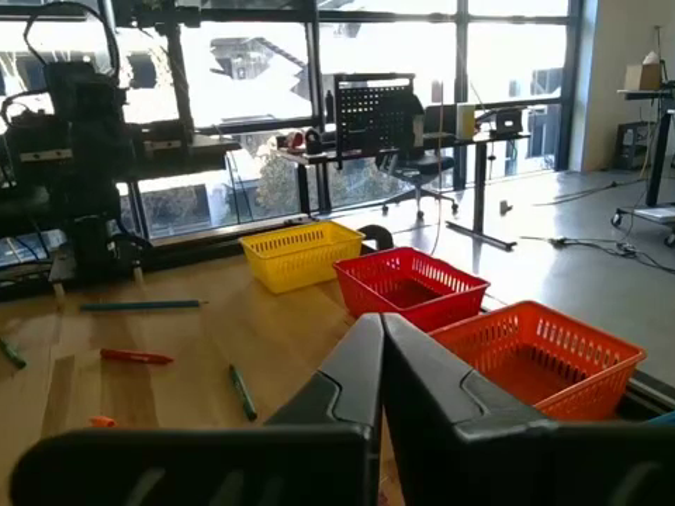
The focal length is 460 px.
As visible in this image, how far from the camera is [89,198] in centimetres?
64.9

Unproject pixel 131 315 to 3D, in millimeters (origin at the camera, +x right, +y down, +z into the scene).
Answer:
(-259, 79, 574)

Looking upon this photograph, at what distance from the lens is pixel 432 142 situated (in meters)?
2.714

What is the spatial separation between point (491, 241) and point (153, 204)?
254.0cm

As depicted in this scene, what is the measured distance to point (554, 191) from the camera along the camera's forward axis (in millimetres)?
4460

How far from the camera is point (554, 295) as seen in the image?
7.923 feet

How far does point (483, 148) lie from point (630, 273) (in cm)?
123.1

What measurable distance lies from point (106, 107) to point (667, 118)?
3.765m

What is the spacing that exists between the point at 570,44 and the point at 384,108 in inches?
142.44

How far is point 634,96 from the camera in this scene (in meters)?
3.050

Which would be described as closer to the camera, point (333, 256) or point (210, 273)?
point (333, 256)

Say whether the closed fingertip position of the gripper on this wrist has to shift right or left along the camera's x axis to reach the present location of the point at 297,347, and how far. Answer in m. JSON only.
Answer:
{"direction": "left", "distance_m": 0.053}

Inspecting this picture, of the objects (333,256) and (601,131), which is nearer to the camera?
(333,256)

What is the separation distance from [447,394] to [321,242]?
2.145ft

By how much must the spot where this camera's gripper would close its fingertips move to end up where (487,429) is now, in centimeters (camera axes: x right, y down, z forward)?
(0.7, 0.3, -5.3)

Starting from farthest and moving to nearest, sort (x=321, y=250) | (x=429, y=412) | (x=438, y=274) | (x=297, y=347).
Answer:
(x=321, y=250) > (x=438, y=274) > (x=297, y=347) > (x=429, y=412)

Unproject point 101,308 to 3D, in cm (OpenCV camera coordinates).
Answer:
(-30.6, 7.2, 59.3)

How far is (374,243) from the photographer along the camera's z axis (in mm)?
739

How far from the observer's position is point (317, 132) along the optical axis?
260.0cm

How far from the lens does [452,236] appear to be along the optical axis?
3455mm

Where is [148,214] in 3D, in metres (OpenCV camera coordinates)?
(-1.453, -0.297, 3.510)

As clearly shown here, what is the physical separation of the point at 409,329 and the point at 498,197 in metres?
4.564

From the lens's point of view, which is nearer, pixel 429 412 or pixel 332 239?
pixel 429 412

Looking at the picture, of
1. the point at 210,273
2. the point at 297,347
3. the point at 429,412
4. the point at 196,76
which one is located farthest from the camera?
the point at 196,76

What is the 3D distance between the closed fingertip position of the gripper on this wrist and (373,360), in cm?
3.2

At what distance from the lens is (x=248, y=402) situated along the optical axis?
0.389 metres

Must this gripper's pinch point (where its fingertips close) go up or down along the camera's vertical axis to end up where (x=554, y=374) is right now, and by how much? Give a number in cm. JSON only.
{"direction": "down", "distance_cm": 8.6}
